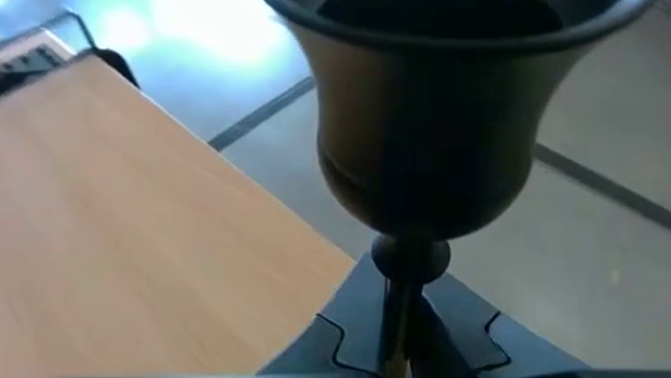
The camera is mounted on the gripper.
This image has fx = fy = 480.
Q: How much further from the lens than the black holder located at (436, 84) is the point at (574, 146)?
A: Roughly 159.9 cm.
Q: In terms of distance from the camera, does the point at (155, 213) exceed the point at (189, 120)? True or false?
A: False.
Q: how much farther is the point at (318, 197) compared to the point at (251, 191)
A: Roughly 132.1 cm.
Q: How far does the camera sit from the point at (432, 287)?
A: Roughly 8.6 cm.
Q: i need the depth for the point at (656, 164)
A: Roughly 157.6 cm.
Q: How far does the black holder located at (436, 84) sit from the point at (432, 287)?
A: Roughly 4.2 cm.
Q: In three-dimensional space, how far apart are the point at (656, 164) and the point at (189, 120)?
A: Roughly 169.6 cm.
